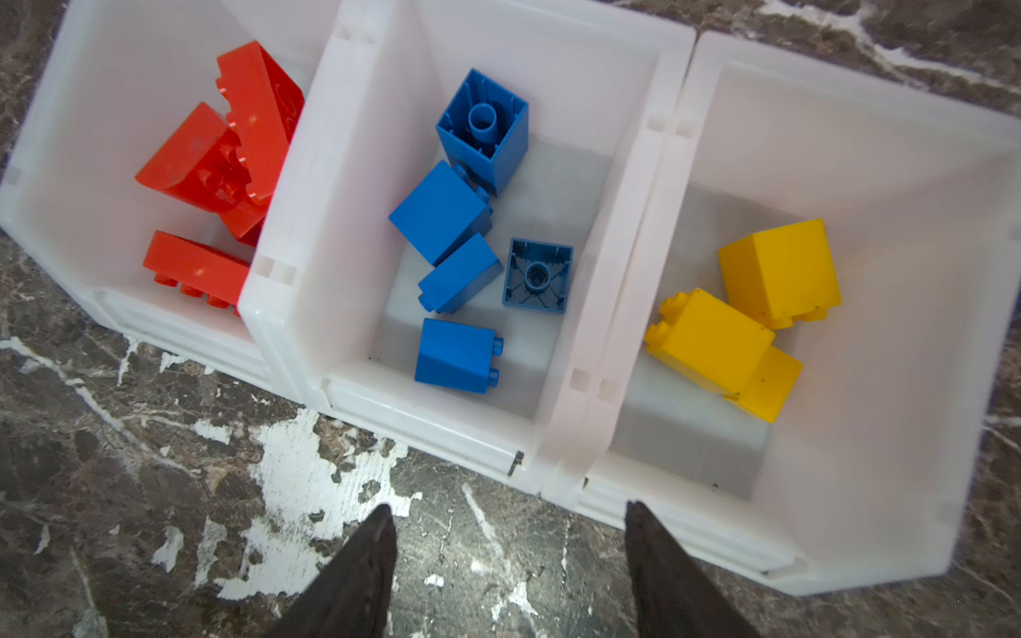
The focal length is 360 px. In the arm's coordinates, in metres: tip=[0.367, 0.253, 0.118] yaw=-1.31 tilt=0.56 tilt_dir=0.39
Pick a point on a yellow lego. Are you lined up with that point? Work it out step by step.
Yellow lego: pixel (778, 267)
Where the gripper would land: (514, 457)
Offset right in the image ≈ 0.119 m
Offset up in the image ≈ 0.078 m
Image right, in the arm's axes = (cos(yaw), sin(yaw)) = (cos(-1.31), sin(-1.31)) = (0.258, -0.966)
Image up, in the arm's axes = (-sin(yaw), cos(yaw)) = (0.966, 0.258)
Move = offset right * image right + offset up * image up = 0.119 * (0.258, -0.966) + 0.078 * (0.966, 0.258) = (0.106, -0.095) m
New position = tip + move = (0.367, 0.253) + (0.106, -0.095) = (0.473, 0.158) m
Distance to move = sqrt(0.106^2 + (-0.095)^2) = 0.142 m
Lined up (within 0.02 m)? 0.142 >= 0.02, so no
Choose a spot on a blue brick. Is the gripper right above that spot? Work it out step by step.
Blue brick: pixel (484, 147)
Where the gripper would land: (514, 457)
Offset right in the image ≈ -0.015 m
Offset up in the image ≈ 0.137 m
Image right, in the arm's axes = (cos(yaw), sin(yaw)) = (cos(-1.31), sin(-1.31)) = (0.258, -0.966)
Image up, in the arm's axes = (-sin(yaw), cos(yaw)) = (0.966, 0.258)
Move = offset right * image right + offset up * image up = -0.015 * (0.258, -0.966) + 0.137 * (0.966, 0.258) = (0.128, 0.050) m
New position = tip + move = (0.367, 0.253) + (0.128, 0.050) = (0.495, 0.303) m
Distance to move = sqrt(0.128^2 + 0.050^2) = 0.137 m
Lined up (within 0.02 m)? 0.137 >= 0.02, so no
